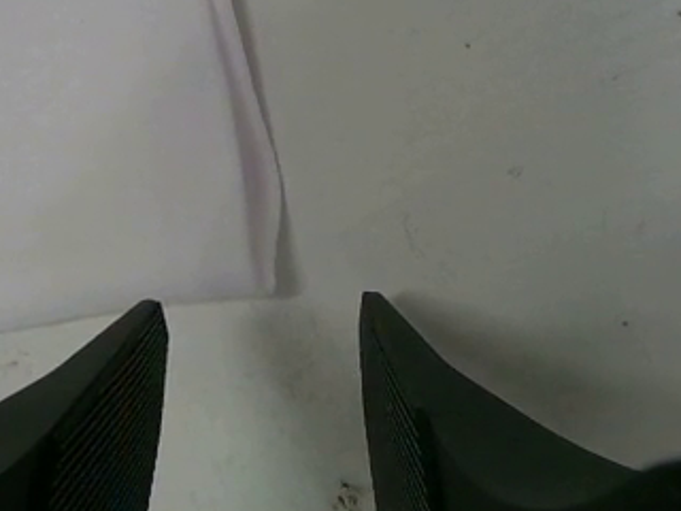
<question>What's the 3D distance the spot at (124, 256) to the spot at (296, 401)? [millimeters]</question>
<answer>That's roughly 58 mm.</answer>
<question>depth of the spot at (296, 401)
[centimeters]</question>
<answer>Its depth is about 17.4 cm.</answer>
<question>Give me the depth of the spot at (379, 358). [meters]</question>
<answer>0.119 m, roughly.</answer>
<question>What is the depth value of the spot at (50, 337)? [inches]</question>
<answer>Roughly 8.7 in.</answer>
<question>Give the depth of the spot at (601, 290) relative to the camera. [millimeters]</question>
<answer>I'd estimate 134 mm.</answer>
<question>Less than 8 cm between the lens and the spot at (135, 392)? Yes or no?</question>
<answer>no</answer>
